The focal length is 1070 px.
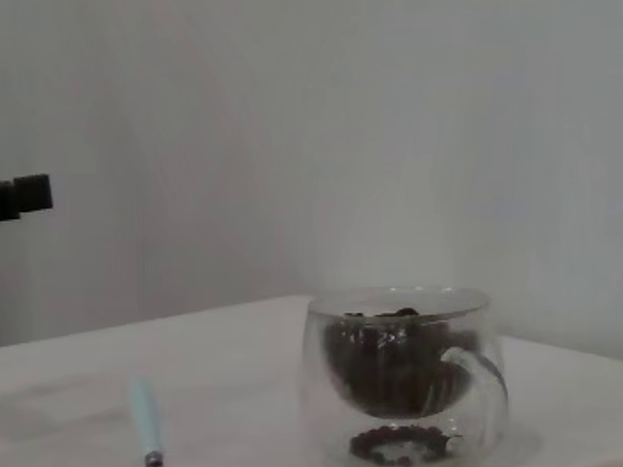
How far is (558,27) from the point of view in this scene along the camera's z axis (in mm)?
656

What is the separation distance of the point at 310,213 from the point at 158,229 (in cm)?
26.0

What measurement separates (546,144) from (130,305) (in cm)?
62.6

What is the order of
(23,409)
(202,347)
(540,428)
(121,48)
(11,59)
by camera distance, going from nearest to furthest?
(540,428), (23,409), (202,347), (121,48), (11,59)

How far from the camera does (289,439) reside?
1.762ft

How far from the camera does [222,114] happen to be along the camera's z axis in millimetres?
972

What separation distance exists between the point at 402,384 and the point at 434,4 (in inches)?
13.99

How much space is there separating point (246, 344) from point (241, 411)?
0.16m

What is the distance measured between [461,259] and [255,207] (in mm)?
256

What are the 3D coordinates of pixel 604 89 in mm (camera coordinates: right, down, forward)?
(175, -86, 636)

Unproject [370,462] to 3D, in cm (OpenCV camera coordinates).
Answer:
(2.6, 10.3, 47.5)

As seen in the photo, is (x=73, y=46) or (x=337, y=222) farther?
(x=73, y=46)

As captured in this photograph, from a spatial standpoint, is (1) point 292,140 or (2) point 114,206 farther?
(2) point 114,206

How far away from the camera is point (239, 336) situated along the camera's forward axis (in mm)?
772

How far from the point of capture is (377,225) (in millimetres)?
825

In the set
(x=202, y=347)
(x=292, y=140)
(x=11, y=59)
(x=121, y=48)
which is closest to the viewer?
(x=202, y=347)

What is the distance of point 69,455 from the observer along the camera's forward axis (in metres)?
0.54

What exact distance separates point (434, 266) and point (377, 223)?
67 millimetres

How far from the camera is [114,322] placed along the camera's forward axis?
4.002 ft

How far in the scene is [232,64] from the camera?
0.94 metres

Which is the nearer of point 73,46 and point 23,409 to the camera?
point 23,409

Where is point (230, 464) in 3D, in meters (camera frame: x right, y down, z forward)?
(-0.038, 0.110, 0.508)

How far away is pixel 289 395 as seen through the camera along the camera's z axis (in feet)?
2.01
